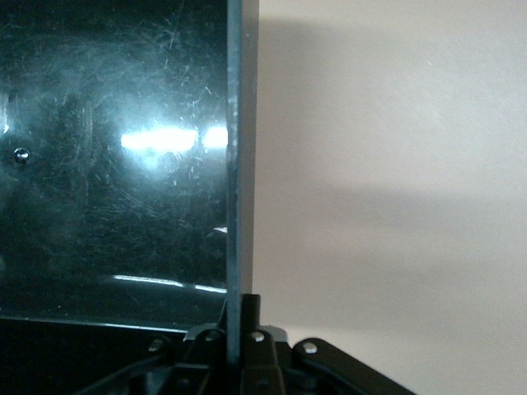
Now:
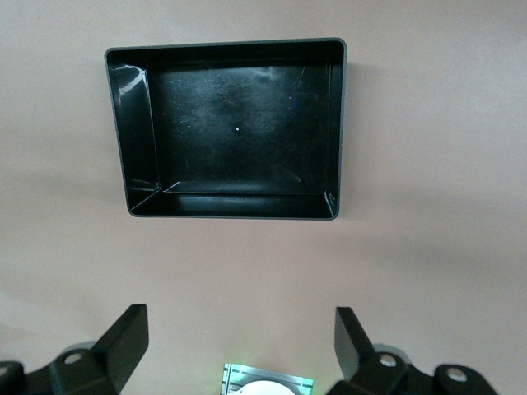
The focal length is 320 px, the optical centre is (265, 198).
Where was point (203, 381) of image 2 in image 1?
out of view
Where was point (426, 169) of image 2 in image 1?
[465, 268]
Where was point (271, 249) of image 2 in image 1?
out of view
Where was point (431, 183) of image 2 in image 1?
[473, 291]
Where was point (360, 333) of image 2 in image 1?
on the gripper
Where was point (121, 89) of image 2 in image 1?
out of view
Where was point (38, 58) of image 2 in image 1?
out of view
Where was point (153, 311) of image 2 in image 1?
out of view
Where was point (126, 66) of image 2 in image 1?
out of view
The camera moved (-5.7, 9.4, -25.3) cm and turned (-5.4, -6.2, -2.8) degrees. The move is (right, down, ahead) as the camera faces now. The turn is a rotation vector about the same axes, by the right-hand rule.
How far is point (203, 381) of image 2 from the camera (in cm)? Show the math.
In image 1: out of view, so can't triangulate
Depth by eye: about 70.8 cm
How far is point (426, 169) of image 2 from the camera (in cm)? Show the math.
In image 1: (465, 268)
Lens distortion: small
Without the rotation = (465, 268) rotated by (5.4, 6.2, 2.8) degrees = (509, 252)
Shift in x = 509 - 426 = 83 px
Pixels from centre = 509 - 265 = 244 px
Depth = (focal length * move right - pixels from centre * move ahead) / shift = (320 * (-5.7) - 244 * (-25.3)) / 83 = (-1824 - (-6173.2)) / 83 = 4349.2 / 83 = 52.4 cm
